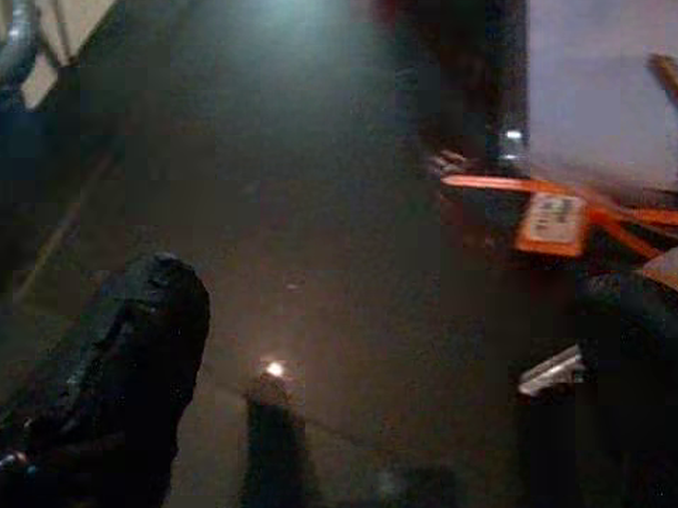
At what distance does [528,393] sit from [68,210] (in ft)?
0.445

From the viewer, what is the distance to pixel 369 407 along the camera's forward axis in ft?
0.428

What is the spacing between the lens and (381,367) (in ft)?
0.441

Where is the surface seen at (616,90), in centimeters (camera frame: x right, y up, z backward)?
(7.2, 4.2, -14.3)

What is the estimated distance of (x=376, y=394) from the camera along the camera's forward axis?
5.19 inches

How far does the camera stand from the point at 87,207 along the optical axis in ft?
0.543

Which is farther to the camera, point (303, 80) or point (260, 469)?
point (303, 80)

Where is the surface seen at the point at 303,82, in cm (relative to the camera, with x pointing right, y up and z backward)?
(-1.2, 5.6, -18.2)

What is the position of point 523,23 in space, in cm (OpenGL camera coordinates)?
(5.2, 6.6, -15.8)

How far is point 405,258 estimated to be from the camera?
0.486 ft

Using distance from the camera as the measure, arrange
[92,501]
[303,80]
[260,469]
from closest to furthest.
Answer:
[92,501] → [260,469] → [303,80]

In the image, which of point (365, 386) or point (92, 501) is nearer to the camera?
point (92, 501)

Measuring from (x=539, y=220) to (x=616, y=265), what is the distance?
26mm

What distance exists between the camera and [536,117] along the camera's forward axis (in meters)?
0.143

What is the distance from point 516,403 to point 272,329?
6.0 cm

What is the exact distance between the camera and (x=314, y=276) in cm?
14.8

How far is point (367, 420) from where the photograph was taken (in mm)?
129

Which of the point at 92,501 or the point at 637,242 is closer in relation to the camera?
the point at 92,501

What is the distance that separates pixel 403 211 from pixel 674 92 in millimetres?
77

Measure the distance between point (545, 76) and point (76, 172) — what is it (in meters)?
0.139

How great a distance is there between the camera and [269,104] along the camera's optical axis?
17.9 centimetres

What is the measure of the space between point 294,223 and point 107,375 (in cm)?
9.3

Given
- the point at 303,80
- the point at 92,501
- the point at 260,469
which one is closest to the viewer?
the point at 92,501
